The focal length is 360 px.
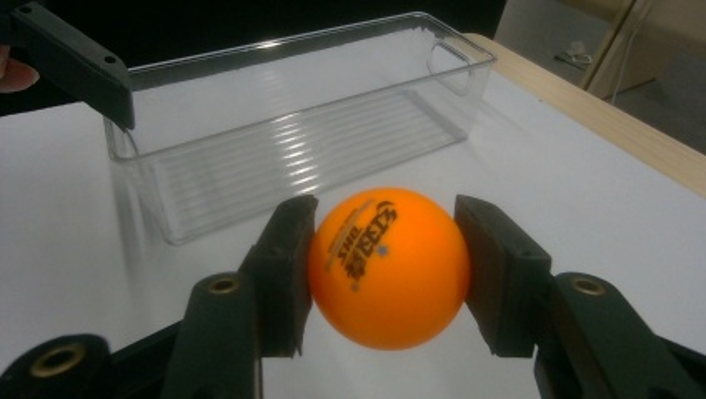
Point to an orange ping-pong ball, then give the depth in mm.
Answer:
(387, 266), 74 mm

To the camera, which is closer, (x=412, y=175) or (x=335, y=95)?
(x=412, y=175)

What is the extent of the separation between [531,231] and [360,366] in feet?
0.489

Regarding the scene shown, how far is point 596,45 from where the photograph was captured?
2.027 meters

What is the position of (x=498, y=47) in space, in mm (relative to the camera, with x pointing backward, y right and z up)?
(-490, 199, 207)

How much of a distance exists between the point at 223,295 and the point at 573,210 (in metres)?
0.272

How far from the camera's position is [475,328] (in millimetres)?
201

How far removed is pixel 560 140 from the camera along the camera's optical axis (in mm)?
320

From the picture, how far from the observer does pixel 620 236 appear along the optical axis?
0.247 meters

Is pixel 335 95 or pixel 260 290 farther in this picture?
pixel 335 95

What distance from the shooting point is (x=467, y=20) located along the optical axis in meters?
1.308

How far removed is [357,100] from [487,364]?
0.548 ft

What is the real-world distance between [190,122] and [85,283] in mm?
133

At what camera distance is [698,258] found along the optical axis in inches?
9.32

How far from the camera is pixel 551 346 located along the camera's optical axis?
6.5 centimetres

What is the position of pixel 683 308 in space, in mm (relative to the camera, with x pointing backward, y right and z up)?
(-213, 196, -65)

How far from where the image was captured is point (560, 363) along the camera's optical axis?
6.3 cm

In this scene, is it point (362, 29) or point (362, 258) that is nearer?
point (362, 258)
